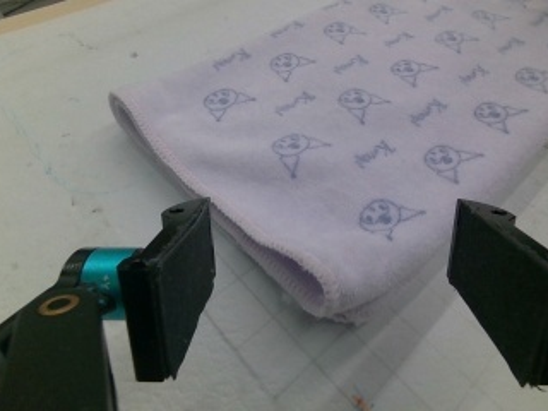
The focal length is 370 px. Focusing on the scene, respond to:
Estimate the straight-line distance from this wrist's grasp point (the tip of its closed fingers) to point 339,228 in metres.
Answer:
0.048

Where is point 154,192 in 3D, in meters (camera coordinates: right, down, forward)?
(-0.062, -0.007, 0.197)

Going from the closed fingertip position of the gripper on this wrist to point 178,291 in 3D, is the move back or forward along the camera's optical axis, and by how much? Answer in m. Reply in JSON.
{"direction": "back", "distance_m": 0.032}

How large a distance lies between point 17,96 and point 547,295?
0.977 ft

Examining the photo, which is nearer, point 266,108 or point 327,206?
point 327,206

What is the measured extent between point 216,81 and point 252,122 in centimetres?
4.4

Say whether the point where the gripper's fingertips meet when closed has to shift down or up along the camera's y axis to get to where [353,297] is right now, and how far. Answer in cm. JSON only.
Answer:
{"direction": "down", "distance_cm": 2.6}

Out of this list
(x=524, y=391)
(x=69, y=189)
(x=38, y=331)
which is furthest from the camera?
(x=69, y=189)

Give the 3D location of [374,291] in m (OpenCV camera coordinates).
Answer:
(0.038, 0.033, 0.138)

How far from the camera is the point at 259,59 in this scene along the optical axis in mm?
242

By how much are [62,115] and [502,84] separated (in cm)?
27.5

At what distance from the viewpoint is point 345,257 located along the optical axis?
5.51 inches

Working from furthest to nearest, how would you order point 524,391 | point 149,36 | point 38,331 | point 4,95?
point 149,36 → point 4,95 → point 524,391 → point 38,331

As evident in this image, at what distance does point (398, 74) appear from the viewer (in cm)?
23.1

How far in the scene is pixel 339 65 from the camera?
23.6cm

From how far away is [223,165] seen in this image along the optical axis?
0.607ft

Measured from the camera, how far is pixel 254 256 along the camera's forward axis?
0.514 ft

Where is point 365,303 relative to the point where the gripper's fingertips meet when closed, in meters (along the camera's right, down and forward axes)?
(0.020, 0.032, 0.033)

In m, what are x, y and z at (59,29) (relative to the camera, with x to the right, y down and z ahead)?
(-0.170, -0.139, 0.304)

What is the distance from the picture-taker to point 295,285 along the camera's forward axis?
141 millimetres

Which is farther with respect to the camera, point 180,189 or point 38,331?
point 180,189

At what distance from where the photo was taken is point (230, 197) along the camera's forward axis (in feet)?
0.570

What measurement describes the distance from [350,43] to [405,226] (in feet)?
0.503

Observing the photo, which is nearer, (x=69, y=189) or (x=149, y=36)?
(x=69, y=189)

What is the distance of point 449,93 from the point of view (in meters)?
0.218

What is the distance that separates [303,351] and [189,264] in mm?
80

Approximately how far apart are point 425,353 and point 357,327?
0.028 meters
